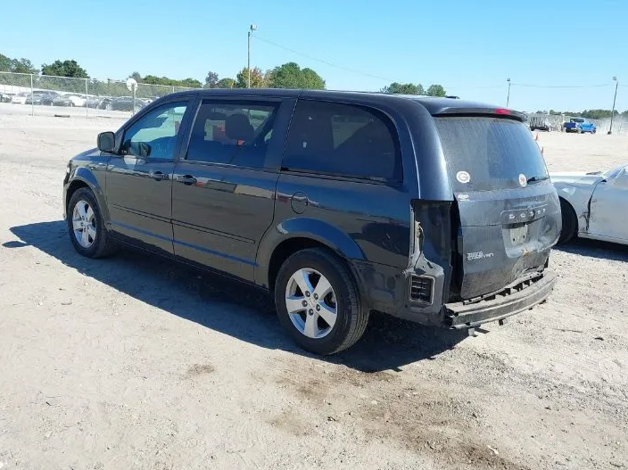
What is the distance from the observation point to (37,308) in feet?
17.1

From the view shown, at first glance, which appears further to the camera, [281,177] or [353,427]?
[281,177]

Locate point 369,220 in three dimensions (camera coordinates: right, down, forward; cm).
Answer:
(37, -10, 405)

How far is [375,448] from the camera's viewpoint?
337 cm

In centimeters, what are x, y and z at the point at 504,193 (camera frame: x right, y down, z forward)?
(133, -29, 421)

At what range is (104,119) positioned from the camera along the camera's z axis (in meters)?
34.6

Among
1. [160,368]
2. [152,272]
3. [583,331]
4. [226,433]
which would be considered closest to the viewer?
[226,433]

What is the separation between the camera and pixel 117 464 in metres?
3.12

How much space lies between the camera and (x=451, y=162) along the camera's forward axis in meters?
3.99

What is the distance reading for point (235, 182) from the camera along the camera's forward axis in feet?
16.2

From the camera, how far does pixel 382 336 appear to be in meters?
4.96

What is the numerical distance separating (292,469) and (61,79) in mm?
37738

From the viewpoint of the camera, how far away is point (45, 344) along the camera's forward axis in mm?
4498

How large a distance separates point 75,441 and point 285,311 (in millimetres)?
1818

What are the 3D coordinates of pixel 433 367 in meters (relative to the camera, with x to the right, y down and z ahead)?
(0.88, 0.98, 4.45)

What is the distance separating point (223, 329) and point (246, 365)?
71 cm

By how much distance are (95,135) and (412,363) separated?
75.4 feet

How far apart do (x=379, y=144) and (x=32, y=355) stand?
2.89 metres

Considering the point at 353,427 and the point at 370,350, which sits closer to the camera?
the point at 353,427

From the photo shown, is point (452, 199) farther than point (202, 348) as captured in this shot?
No

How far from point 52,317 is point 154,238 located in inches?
47.7

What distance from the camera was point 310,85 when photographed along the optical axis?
70.5 m

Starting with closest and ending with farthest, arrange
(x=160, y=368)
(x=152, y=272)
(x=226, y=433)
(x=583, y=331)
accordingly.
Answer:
(x=226, y=433) < (x=160, y=368) < (x=583, y=331) < (x=152, y=272)
